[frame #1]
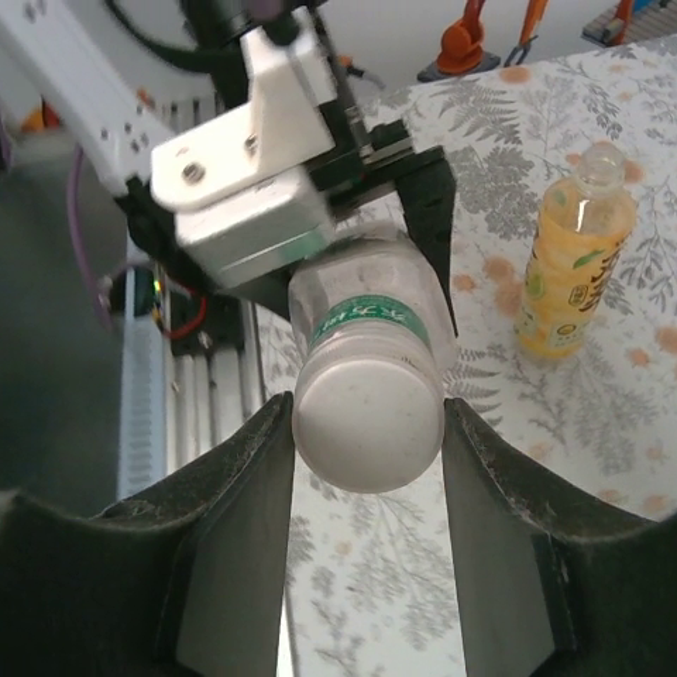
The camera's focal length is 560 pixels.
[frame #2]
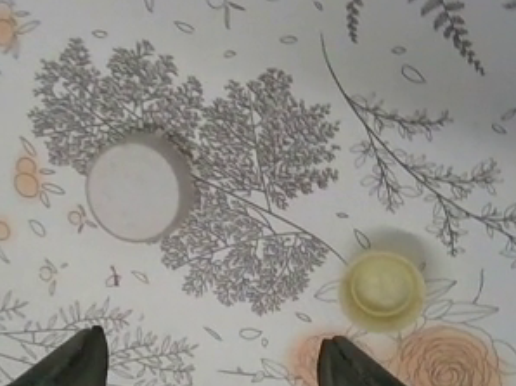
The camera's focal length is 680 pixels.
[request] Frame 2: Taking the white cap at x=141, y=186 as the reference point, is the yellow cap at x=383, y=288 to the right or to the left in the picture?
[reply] right
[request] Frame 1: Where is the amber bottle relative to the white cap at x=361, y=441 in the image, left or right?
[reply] right
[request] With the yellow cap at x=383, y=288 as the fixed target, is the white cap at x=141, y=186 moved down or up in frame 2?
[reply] down
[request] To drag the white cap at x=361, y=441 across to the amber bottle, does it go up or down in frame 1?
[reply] up
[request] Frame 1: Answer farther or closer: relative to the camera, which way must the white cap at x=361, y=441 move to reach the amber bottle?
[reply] farther
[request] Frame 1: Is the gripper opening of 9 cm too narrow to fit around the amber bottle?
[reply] no
